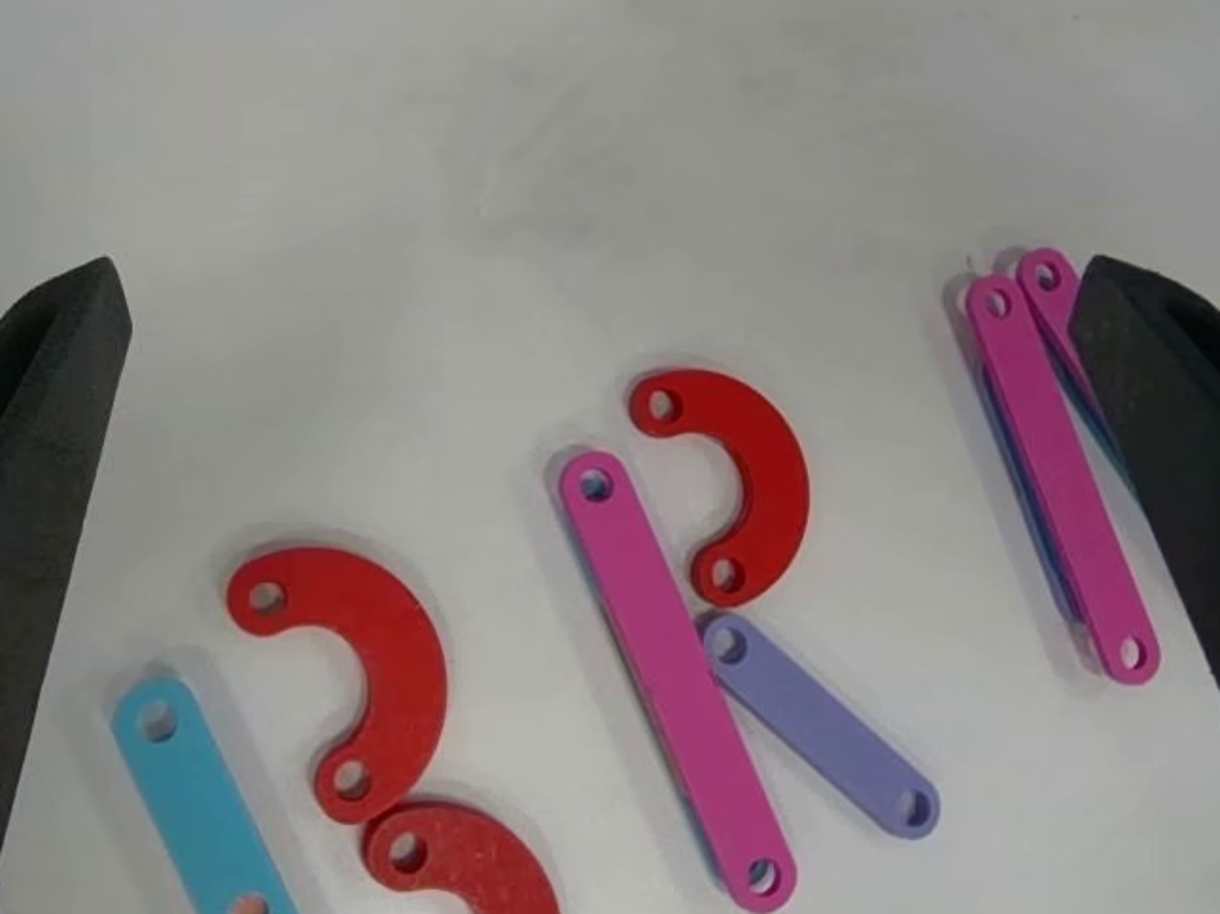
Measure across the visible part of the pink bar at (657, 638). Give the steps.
Physical size ≈ 13.1 cm
Endpoints: (579, 454), (772, 909)
Size in pixels = √((772 − 579)² + (909 − 454)²) = 494 px
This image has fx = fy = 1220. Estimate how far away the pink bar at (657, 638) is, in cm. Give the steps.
Distance from the camera = focal length × physical size ÷ size in pixels = 1220 × 13.1 ÷ 494 = 32.4 cm
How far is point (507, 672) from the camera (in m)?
0.327
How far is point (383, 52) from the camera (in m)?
0.356
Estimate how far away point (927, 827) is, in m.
0.343
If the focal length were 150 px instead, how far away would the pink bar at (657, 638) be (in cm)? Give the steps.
Distance from the camera = focal length × physical size ÷ size in pixels = 150 × 13.1 ÷ 494 = 4.0 cm
